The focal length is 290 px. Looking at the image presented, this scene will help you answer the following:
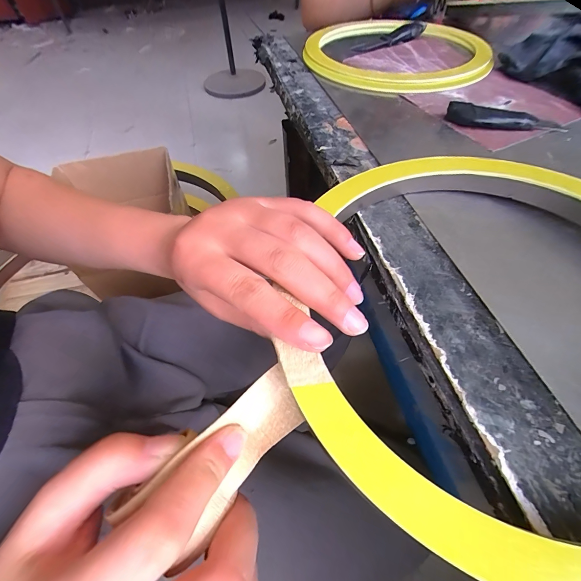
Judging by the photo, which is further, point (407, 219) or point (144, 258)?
point (144, 258)

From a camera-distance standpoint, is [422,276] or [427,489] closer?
[427,489]

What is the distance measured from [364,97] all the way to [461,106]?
0.10 m

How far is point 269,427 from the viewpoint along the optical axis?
0.14 metres

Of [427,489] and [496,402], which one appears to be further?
[496,402]

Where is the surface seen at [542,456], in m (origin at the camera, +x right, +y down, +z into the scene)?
(0.103, 0.068, 0.119)

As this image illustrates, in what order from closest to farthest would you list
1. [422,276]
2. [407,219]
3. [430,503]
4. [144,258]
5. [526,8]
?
[430,503], [422,276], [407,219], [144,258], [526,8]

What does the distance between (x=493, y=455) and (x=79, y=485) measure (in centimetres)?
16.6

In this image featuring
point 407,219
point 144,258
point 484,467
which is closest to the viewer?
point 484,467

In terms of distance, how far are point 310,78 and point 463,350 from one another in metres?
0.33

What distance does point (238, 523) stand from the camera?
11.5 centimetres

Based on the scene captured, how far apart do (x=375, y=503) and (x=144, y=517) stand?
0.251ft

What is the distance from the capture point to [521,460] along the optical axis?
0.389 feet

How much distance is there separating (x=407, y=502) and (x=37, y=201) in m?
0.34

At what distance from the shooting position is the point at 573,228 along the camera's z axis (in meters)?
0.19

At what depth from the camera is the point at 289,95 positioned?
301mm

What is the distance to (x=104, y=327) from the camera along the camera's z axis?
32.2cm

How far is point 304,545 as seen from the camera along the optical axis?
0.819 feet

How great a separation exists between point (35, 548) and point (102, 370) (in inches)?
7.90

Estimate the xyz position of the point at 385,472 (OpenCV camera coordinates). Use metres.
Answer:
(0.034, 0.066, 0.105)

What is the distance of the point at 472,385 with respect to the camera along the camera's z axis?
136 millimetres

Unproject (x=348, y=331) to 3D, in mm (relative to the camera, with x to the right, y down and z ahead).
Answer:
(29, 20, 145)

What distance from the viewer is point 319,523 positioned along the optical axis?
0.26 meters
